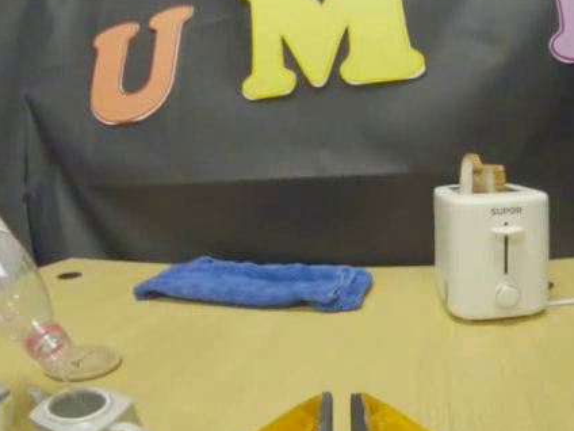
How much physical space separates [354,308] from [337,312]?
0.079 feet

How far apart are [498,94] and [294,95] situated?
368 millimetres

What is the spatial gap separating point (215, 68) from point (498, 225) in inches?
26.67

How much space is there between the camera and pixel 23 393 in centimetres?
34.1

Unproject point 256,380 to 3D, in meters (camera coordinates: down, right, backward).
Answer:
(0.178, -0.033, -0.387)

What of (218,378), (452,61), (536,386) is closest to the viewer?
(536,386)

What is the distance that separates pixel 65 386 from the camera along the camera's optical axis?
1.196 ft

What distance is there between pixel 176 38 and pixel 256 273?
25.11 inches

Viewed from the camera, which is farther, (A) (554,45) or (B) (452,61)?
(B) (452,61)

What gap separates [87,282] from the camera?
0.80 metres

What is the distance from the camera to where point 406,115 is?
0.68 m

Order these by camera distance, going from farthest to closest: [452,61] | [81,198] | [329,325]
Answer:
[81,198]
[452,61]
[329,325]

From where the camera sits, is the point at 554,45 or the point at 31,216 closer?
the point at 554,45

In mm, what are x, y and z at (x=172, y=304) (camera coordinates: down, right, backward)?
(155, -180, -643)

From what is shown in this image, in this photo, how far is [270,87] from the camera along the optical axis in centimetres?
80.1

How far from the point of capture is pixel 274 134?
0.80 meters

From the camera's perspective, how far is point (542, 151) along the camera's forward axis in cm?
58.6

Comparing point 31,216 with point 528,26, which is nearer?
point 528,26

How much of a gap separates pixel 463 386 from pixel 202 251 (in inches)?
25.98

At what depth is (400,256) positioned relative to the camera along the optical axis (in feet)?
2.38

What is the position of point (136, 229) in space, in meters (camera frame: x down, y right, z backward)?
(0.038, -0.354, -0.968)

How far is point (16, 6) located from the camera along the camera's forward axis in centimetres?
101.9

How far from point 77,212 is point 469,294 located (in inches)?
38.77
